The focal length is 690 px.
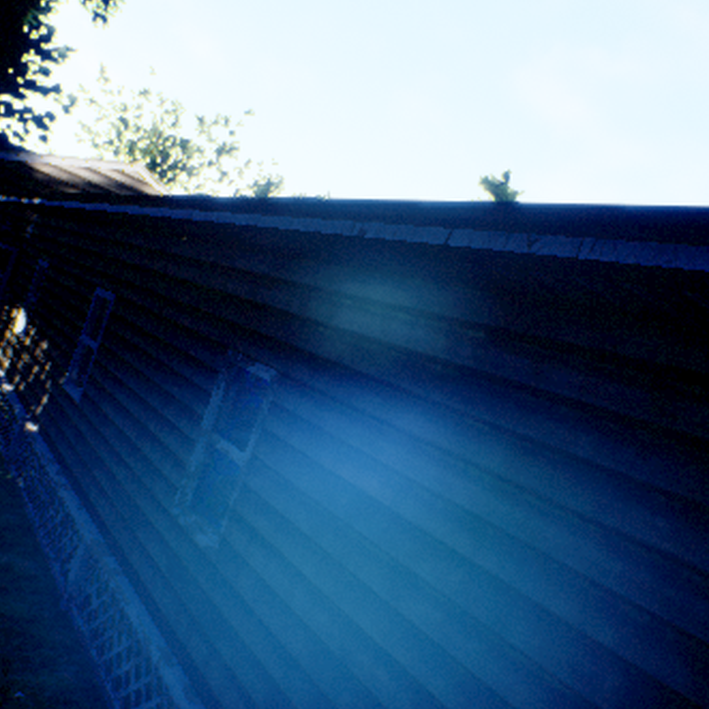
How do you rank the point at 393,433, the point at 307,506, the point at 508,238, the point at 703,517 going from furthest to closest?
the point at 307,506, the point at 393,433, the point at 703,517, the point at 508,238

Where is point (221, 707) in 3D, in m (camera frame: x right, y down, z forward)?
(-0.94, 2.53, 4.84)

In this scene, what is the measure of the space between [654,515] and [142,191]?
18547 mm

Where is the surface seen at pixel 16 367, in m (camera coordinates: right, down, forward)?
(-6.59, 0.27, 13.53)

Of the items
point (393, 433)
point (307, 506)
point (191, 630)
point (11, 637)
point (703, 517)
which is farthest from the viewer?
point (11, 637)

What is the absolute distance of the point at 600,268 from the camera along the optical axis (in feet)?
6.33

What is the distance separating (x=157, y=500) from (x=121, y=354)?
2.70m

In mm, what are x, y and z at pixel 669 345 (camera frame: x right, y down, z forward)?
(1368, -33, 2945)

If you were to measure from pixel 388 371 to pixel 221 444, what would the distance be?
2144 millimetres

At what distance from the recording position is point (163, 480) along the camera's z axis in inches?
263

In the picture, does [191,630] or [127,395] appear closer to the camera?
[191,630]

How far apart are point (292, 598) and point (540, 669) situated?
2.01 metres

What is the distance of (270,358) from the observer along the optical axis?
568 centimetres

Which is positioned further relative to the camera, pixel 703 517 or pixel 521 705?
pixel 521 705

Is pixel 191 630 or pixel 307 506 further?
pixel 191 630

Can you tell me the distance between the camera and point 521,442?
342 centimetres

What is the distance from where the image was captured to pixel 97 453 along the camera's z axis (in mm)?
8414

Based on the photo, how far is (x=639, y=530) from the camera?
9.24 feet

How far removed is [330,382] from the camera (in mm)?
4900

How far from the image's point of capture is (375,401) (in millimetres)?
4432

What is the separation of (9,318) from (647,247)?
16130mm

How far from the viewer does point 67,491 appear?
8606mm

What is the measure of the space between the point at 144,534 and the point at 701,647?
540 centimetres
